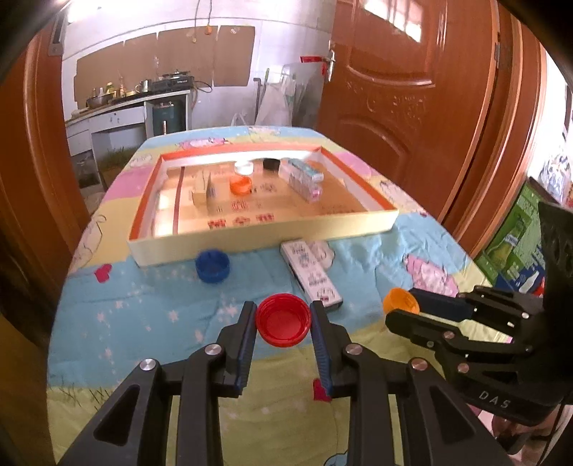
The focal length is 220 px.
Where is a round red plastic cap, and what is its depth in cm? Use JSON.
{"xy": [283, 316], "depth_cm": 12.3}
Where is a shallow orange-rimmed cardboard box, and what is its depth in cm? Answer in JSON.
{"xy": [150, 250], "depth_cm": 16.7}
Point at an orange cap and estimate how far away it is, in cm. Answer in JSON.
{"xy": [398, 298], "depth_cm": 15.0}
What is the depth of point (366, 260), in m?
0.22
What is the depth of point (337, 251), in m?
0.23
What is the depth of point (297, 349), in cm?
14.8
